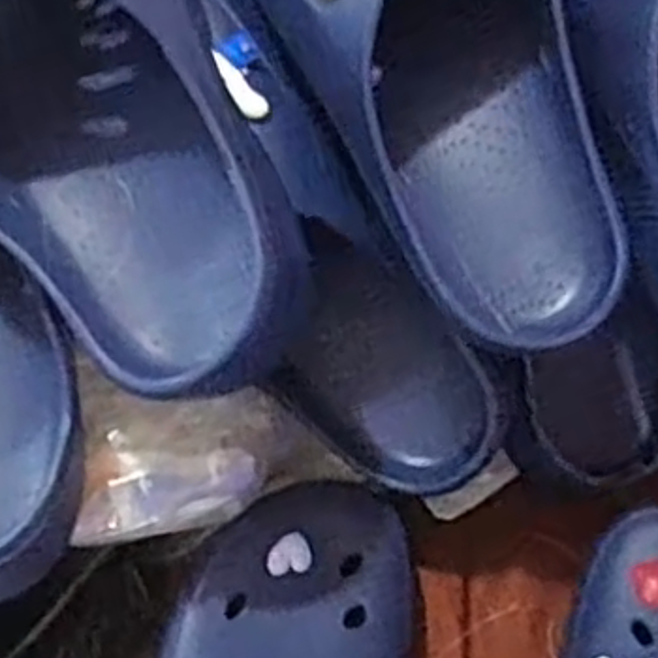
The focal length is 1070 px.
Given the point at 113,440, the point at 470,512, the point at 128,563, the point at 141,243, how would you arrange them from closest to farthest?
the point at 141,243
the point at 113,440
the point at 128,563
the point at 470,512

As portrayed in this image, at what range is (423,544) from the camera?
56.0cm

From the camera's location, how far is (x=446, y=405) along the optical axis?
0.494m

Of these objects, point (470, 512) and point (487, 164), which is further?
point (470, 512)

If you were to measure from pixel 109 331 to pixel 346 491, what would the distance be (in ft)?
0.545

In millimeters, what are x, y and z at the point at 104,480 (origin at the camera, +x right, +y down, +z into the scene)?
(-93, 62, 457)

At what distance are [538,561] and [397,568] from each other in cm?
9.3

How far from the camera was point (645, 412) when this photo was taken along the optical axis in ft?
1.751

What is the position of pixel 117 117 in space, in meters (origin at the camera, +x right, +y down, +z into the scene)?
(-0.085, -0.085, 0.430)

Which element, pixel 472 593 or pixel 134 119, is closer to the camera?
pixel 134 119

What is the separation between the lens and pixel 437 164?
0.448 meters

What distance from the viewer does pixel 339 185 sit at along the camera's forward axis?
1.475 ft

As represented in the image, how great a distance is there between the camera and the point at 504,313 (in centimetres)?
43.3

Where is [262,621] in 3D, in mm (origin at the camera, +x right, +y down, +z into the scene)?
(-29, 126, 479)

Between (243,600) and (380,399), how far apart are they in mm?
107

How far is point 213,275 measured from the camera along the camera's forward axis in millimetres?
399

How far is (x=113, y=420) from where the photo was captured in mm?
462

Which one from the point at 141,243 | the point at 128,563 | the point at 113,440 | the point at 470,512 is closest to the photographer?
the point at 141,243

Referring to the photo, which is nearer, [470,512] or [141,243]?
[141,243]

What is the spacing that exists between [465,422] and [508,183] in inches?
4.61

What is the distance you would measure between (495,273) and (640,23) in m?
0.114

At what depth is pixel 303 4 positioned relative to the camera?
43.4 centimetres

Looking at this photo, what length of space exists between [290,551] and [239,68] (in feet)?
0.704
